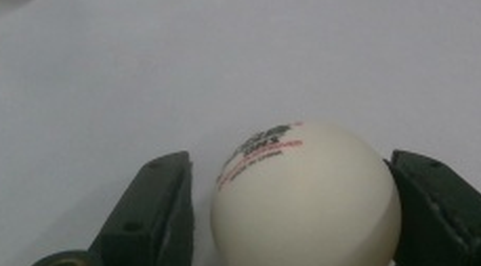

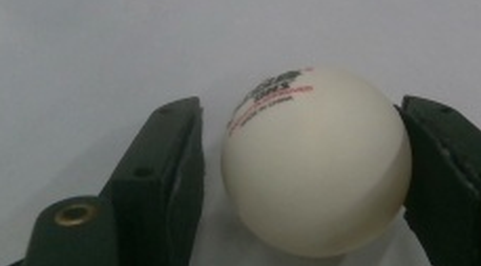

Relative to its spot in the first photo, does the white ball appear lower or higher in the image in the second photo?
higher
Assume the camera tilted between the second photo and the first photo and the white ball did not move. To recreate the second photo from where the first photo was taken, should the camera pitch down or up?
down
